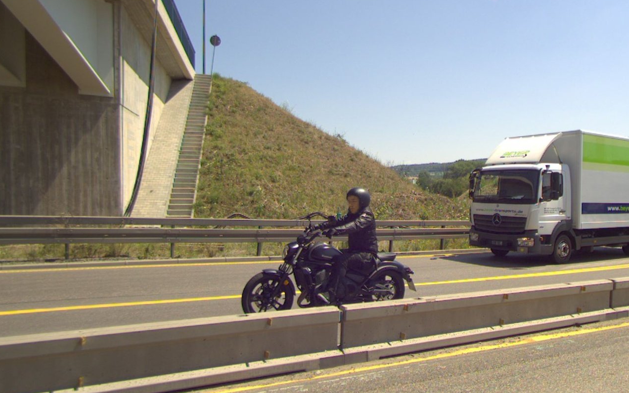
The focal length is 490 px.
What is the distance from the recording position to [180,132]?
21.8 metres

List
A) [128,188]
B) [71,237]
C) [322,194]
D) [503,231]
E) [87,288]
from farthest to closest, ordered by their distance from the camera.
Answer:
1. [322,194]
2. [128,188]
3. [503,231]
4. [71,237]
5. [87,288]

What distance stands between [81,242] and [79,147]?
5272 millimetres

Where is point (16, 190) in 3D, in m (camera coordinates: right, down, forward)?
(-8.35, -0.14, 15.11)

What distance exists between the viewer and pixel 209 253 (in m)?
11.7

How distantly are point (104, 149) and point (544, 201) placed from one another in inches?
509

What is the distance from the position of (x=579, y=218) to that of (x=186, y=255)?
9.98m

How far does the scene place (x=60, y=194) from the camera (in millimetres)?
15489

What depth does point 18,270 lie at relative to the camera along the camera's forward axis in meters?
9.30

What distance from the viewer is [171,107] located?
23428 mm

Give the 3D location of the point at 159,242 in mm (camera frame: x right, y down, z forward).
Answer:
(-3925, 1144, 13186)

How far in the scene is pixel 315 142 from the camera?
2389 centimetres

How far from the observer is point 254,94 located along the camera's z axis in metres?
26.3

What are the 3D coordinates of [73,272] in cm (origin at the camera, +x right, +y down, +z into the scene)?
(-416, 128, 917)

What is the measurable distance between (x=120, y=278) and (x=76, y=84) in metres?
8.98

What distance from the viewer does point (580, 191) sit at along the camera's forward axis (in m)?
12.4

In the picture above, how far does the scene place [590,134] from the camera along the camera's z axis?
40.4 feet

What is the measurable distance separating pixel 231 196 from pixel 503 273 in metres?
11.1

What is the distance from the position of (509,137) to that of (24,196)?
1412 cm

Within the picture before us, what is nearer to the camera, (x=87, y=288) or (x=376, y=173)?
(x=87, y=288)

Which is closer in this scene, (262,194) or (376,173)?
(262,194)

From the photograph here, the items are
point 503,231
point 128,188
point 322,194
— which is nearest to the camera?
point 503,231

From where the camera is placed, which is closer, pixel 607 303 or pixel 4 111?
pixel 607 303
